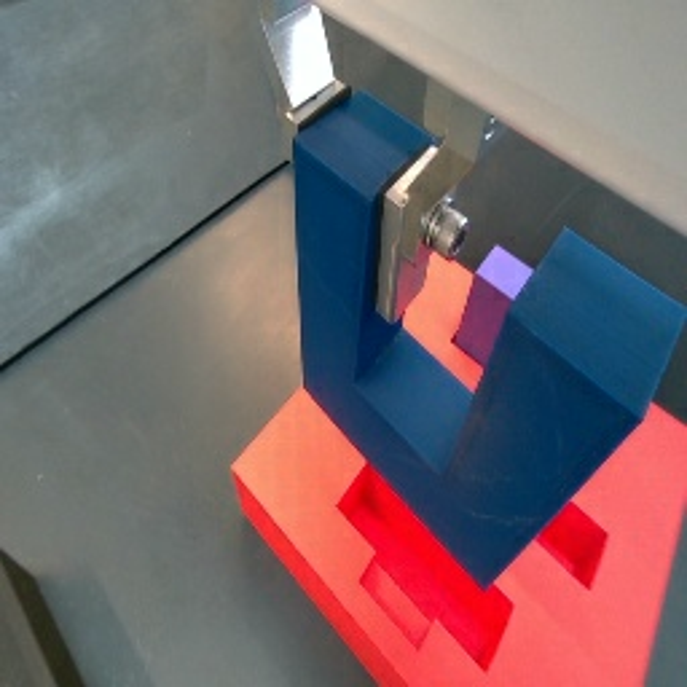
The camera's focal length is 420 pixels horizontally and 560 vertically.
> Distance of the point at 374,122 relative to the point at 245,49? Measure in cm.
44.2 cm
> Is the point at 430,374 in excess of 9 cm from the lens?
Yep
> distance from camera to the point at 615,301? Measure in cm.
9.8 cm
